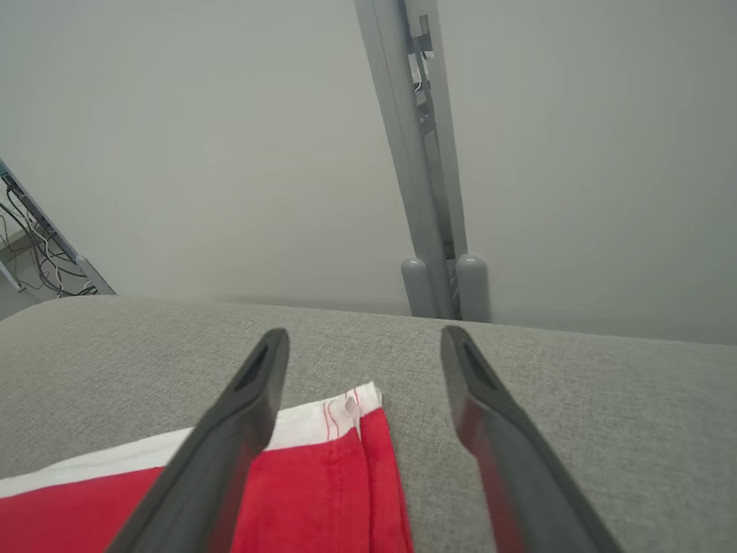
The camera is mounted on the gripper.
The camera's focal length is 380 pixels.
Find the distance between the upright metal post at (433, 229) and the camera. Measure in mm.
The depth is 503 millimetres.

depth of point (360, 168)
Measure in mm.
About 483 millimetres from the camera.

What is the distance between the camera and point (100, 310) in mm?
The camera is 386 millimetres from point (100, 310).

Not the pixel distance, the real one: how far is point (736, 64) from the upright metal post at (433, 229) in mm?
306 millimetres or so.

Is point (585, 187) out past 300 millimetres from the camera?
yes

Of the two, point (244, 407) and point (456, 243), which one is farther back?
Probably point (456, 243).

